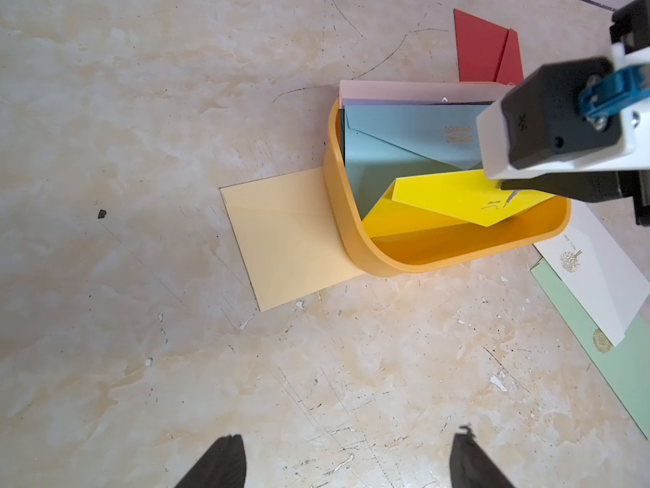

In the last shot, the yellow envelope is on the right.
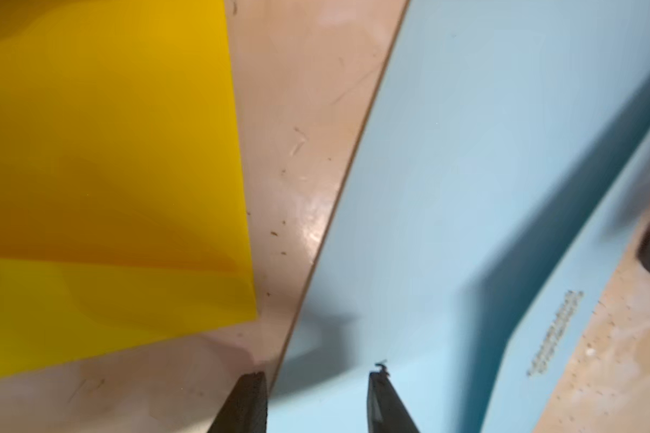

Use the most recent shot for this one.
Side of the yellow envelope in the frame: left.
